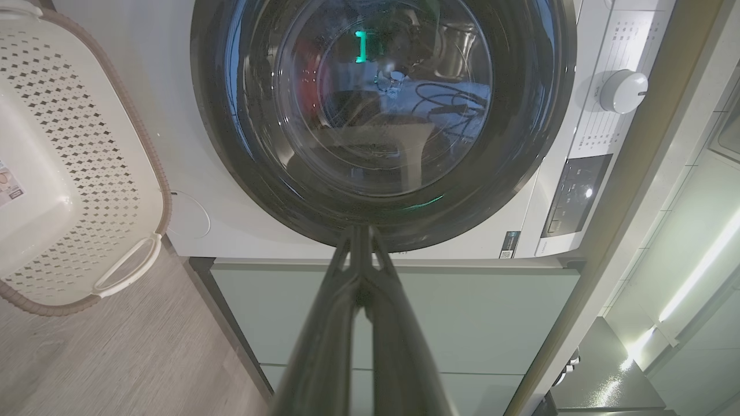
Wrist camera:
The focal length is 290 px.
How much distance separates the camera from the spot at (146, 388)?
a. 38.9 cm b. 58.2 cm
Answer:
b.
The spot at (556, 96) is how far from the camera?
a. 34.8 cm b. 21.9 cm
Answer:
a.
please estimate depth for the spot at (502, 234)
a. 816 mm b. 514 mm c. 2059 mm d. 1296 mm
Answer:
b.
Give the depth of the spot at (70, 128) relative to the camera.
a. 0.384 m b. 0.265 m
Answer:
a.
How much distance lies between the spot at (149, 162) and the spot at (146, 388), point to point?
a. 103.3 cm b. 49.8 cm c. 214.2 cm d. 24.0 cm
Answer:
b.
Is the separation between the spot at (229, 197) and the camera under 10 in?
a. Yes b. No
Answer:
b.
